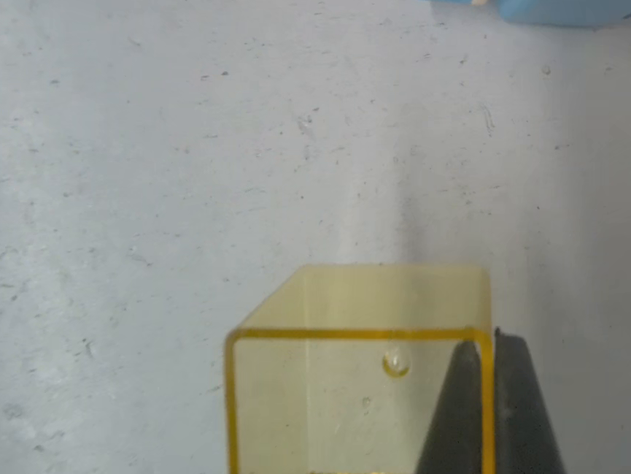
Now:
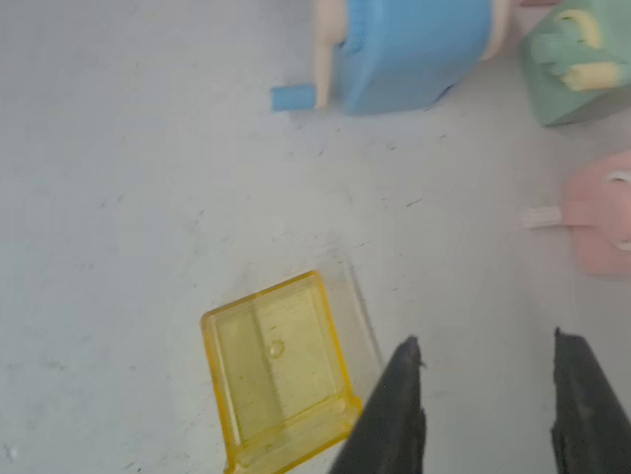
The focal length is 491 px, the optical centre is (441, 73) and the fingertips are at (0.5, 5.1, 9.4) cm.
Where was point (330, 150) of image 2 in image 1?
[473, 61]
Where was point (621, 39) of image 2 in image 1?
out of view
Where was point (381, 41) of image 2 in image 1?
out of view
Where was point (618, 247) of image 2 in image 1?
out of view
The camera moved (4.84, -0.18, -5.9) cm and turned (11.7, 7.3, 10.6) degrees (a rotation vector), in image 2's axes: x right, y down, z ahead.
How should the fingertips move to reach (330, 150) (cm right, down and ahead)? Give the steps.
In image 1: (473, 61)
Lens distortion: small
Without the rotation = (473, 61) rotated by (-11.7, -7.3, -10.6) degrees = (417, 162)
Shift in x = 417 - 330 = 87 px
Pixels from centre = 417 - 441 = -24 px
Depth = (focal length * move right - pixels from centre * move ahead) / shift = (491 * 4.84 - (-24) * (-5.9)) / 87 = (2376.44 - 141.6) / 87 = 2234.84 / 87 = 25.7 cm
Right of the camera ~ -5.9 cm
Down from the camera ~ 3.8 cm
Offset = (right, down, depth) - fingertips = (-5.9, 3.8, 25.7) - (0.5, 5.1, 9.4) = (-6.4, -1.3, 16.3) cm
Between the fingers? no
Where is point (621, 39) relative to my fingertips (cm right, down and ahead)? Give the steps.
In image 1: out of view, so can't triangulate
Depth by eye ~ 24.3 cm
Right of the camera = (x - centre x) * depth / focal length = (621 - 441) * 24.3 / 491 = 8.9 cm
Down from the camera = (y - centre y) * depth / focal length = (39 - 73) * 24.3 / 491 = -1.7 cm
Offset = (right, down, depth) - fingertips = (8.9, -1.7, 24.3) - (0.5, 5.1, 9.4) = (8.4, -6.8, 14.9) cm
Between the fingers? no
